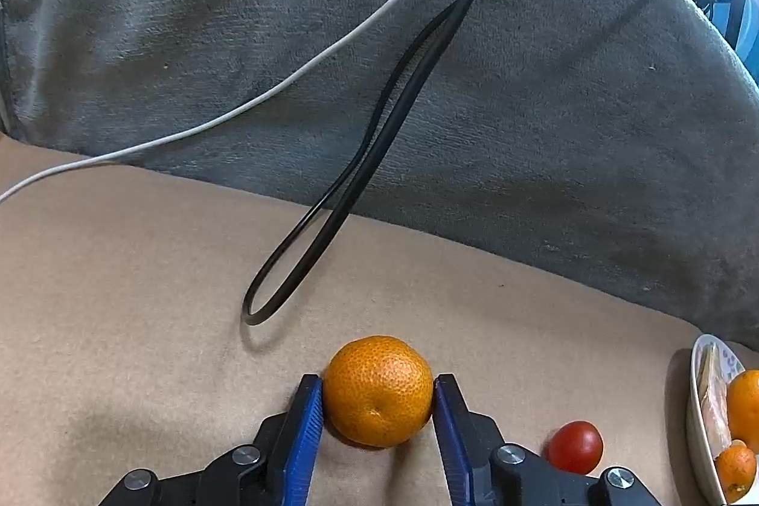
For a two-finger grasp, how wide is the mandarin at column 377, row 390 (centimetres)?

around 3.4 cm

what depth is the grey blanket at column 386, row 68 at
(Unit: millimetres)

around 131 mm

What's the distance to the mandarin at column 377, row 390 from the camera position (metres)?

around 0.106 m

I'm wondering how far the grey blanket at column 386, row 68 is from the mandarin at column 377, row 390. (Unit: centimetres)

around 12.1 cm

